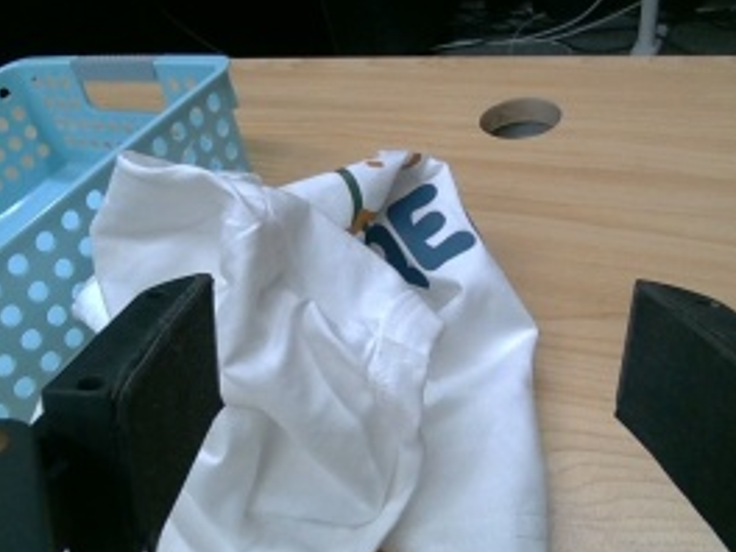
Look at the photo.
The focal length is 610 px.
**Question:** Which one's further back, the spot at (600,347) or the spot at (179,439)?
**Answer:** the spot at (600,347)

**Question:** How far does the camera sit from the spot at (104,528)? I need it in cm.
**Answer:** 6.9 centimeters

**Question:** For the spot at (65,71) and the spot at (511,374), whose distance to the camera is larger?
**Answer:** the spot at (65,71)

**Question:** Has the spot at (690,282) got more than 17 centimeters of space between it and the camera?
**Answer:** yep

